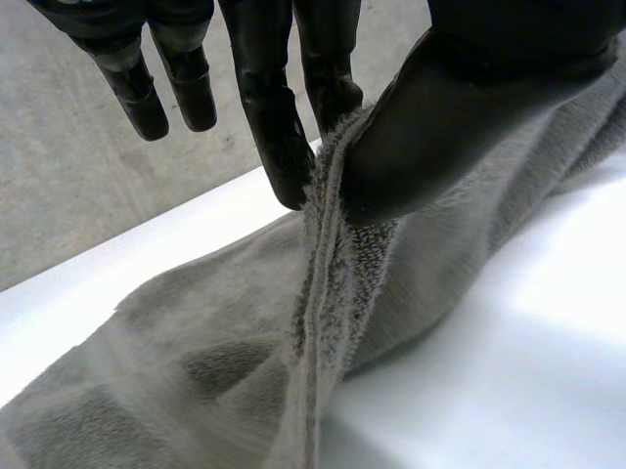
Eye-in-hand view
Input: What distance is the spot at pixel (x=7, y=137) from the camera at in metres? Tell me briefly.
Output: It's about 0.556 meters away.
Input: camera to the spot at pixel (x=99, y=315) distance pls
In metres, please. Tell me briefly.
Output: Maybe 0.429 meters.
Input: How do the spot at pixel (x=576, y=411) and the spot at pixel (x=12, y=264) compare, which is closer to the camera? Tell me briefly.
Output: That's the spot at pixel (x=576, y=411).
